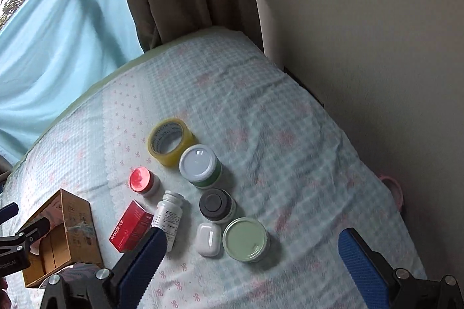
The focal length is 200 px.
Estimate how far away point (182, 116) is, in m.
0.45
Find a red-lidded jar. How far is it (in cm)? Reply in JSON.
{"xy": [141, 180], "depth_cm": 35.6}
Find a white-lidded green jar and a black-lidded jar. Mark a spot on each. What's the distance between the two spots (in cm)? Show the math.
White-lidded green jar: pixel (200, 166), depth: about 33.9 cm
Black-lidded jar: pixel (216, 205), depth: about 31.6 cm
Difference across the image: about 6.9 cm
Depth difference = 33.9 - 31.6 = 2.3 cm
Total distance = sqrt(difference across the image^2 + depth difference^2) = sqrt(6.9^2 + 2.3^2) = 7.3 cm
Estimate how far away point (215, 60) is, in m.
0.52
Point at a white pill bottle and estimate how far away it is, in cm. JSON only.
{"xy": [168, 216], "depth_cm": 32.3}
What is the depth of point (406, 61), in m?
0.27
